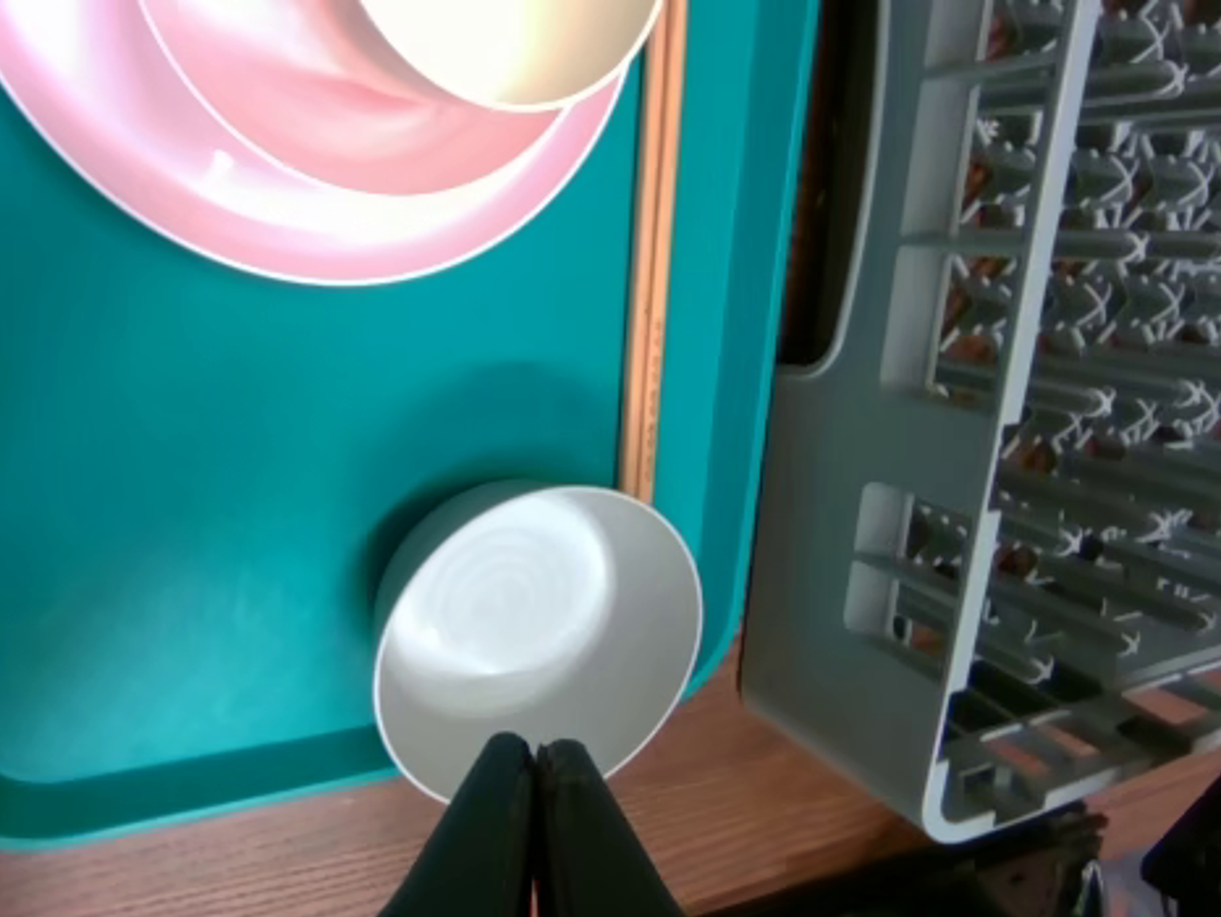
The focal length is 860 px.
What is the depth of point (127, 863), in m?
0.296
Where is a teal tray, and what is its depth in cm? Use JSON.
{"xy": [134, 441], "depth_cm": 25.6}
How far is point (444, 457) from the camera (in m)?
0.297
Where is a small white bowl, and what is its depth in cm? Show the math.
Location: (543, 593)
Opposite edges: (383, 641), (698, 641)
Apparent span = 698 - 383 = 315 px
True span ~ 11.2 cm
Distance = focal length * true span / apparent span = 860 * 11.2 / 315 = 30.6 cm
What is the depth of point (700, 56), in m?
0.294
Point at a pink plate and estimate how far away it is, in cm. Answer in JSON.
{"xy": [72, 51], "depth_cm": 21.1}
